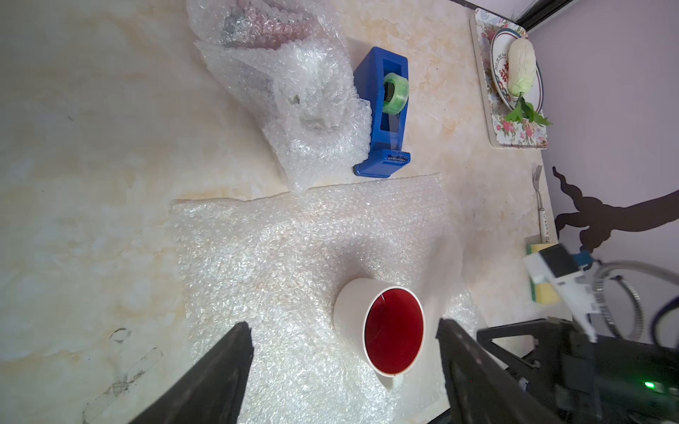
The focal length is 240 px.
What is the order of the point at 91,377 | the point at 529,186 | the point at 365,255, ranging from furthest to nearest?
the point at 529,186, the point at 365,255, the point at 91,377

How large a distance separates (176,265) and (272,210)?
0.11m

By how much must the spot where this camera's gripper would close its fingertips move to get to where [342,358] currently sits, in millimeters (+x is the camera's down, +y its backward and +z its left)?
(138, -214, -1)

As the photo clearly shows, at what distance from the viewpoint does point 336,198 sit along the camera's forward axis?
331 millimetres

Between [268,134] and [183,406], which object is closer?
[183,406]

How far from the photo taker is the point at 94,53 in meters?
0.23

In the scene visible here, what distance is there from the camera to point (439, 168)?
1.404ft

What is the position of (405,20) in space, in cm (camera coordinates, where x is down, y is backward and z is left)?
(-31.7, -43.6, -11.7)

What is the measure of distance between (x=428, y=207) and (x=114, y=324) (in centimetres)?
41.5

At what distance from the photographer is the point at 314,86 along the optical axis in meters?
0.23

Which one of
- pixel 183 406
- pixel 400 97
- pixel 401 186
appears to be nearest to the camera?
pixel 183 406

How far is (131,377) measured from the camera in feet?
0.72

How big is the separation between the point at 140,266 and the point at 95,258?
0.03 meters

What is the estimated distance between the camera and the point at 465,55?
505 millimetres

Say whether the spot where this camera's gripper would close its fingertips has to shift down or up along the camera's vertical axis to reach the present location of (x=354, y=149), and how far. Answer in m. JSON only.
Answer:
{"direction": "up", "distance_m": 0.106}

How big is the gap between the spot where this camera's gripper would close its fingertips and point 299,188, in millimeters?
193

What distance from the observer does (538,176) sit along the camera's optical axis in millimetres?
569

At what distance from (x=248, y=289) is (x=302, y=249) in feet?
0.25

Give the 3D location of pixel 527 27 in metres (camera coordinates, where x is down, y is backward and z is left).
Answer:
(-0.455, -0.645, -0.509)

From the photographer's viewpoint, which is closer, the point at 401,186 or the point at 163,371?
the point at 163,371

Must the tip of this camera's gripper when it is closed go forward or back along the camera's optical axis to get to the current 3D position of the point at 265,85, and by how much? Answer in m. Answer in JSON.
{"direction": "forward", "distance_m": 0.124}

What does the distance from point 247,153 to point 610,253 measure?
80.9 cm

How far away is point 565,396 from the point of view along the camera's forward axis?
229 millimetres

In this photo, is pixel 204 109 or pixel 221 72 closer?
pixel 221 72

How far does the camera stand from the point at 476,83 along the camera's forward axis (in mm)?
508

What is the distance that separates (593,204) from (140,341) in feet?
2.88

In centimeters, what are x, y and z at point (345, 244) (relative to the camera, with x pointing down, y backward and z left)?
(5.2, -32.9, -0.6)
